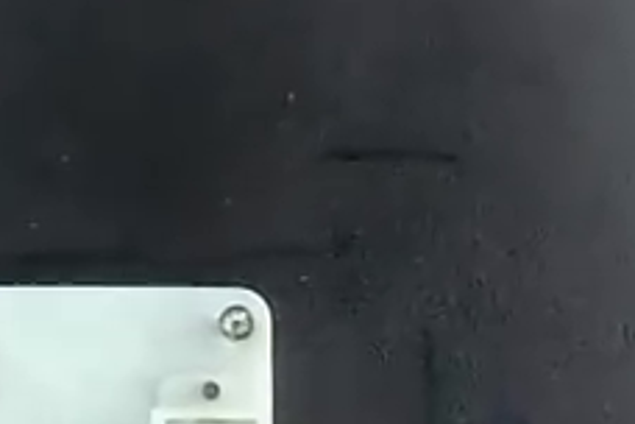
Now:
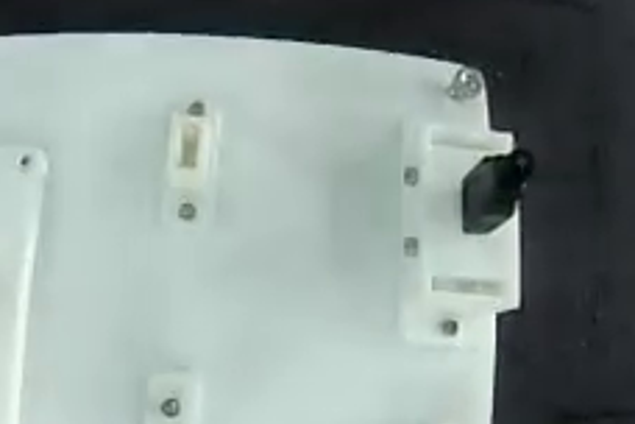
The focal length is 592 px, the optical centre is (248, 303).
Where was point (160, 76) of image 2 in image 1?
out of view
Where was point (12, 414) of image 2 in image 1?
out of view
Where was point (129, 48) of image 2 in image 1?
out of view
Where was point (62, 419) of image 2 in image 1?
out of view
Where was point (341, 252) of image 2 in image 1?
out of view
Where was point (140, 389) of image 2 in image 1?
out of view
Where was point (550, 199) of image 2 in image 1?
out of view
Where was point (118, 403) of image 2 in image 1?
out of view
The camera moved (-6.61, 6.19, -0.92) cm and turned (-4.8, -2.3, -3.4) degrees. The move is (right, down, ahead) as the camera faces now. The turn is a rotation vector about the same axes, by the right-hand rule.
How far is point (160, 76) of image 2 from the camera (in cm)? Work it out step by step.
In image 1: out of view, so can't triangulate
Depth by eye ≈ 17.4 cm
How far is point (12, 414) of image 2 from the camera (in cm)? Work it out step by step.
In image 1: out of view, so can't triangulate
Depth by eye ≈ 15.7 cm
